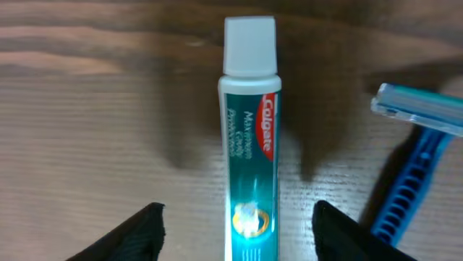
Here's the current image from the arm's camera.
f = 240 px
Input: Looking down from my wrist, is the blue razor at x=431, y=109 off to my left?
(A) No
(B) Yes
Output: (A)
